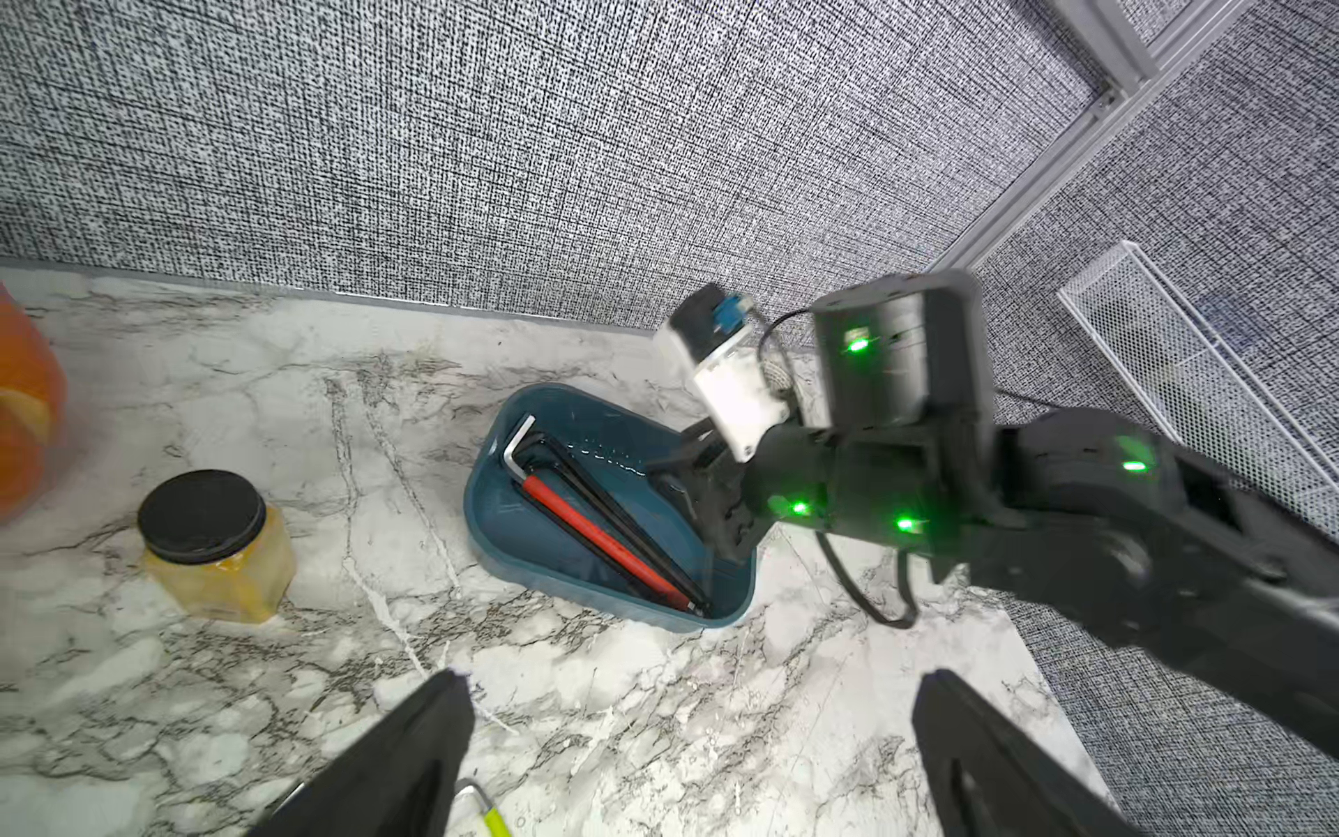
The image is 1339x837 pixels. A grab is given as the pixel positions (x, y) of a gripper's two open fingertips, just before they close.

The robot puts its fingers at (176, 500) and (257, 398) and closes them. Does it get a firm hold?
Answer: No

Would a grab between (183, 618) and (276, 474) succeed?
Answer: Yes

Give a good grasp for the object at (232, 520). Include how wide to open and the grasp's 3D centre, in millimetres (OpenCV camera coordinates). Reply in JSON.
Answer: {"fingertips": [[123, 527], [303, 552]], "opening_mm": 74, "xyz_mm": [-243, 56, 243]}

